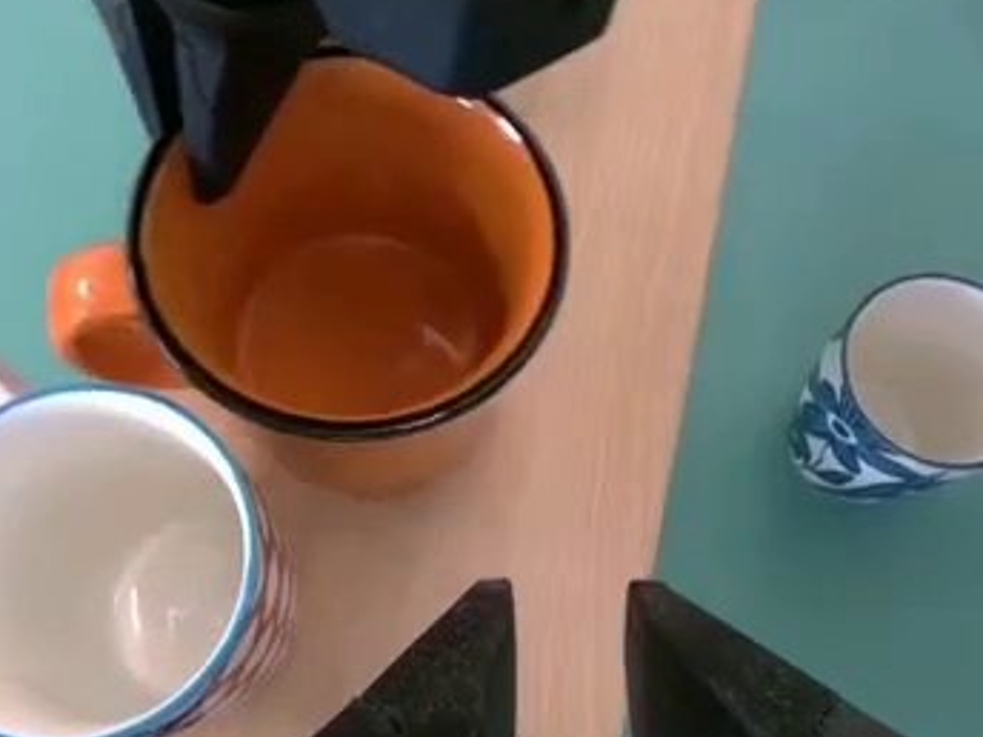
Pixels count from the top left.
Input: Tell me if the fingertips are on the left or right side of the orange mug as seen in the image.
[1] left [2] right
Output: 2
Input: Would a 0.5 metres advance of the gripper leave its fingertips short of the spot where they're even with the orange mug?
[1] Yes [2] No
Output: 2
